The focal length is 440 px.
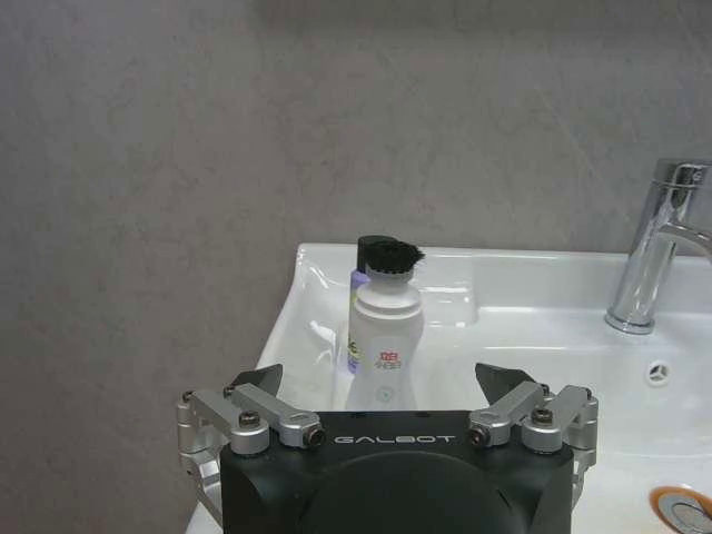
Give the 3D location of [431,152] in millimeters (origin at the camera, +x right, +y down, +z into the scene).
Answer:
(87, -144, 521)

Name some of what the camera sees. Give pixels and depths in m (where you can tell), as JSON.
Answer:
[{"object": "white bottle", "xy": [385, 334]}, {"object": "polished chrome faucet", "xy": [656, 251], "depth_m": 0.468}]

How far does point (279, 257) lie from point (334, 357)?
0.618 ft

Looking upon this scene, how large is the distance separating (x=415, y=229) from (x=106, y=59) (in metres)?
0.407

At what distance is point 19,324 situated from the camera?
598 mm

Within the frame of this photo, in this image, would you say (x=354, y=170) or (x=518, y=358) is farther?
(x=354, y=170)

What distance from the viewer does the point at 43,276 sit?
57.6 cm

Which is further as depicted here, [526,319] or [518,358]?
[526,319]

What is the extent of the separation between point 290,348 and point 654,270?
1.322ft

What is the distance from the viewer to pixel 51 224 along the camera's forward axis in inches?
21.72

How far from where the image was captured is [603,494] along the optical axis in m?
0.431

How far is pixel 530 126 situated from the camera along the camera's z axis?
1.676 ft

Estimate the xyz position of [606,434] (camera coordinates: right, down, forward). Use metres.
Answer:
(0.268, 0.174, 0.468)

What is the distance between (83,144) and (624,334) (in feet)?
2.207

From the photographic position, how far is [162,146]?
1.705ft

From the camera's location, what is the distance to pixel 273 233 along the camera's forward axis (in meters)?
0.554

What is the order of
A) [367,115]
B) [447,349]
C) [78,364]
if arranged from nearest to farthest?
[447,349] < [367,115] < [78,364]

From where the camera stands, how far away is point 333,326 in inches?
19.26
